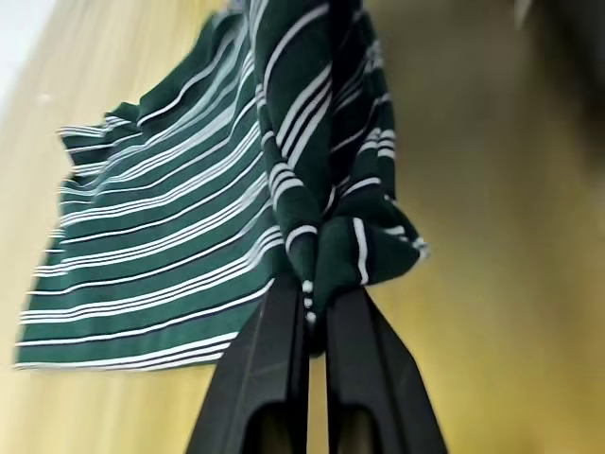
Q1. Please report the distance between the lens and the spot at x=236, y=262. [cm] Format: JSON
A1. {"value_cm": 15.6}

Q2. Please report the distance between the lens and the spot at x=254, y=225. [cm] Format: JSON
A2. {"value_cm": 15.5}

Q3. Please report the distance between the lens and the spot at x=259, y=230. [cm] Format: JSON
A3. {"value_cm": 15.1}

Q4. Please report the distance between the lens and the spot at x=327, y=142. [cm] Format: JSON
A4. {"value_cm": 10.3}

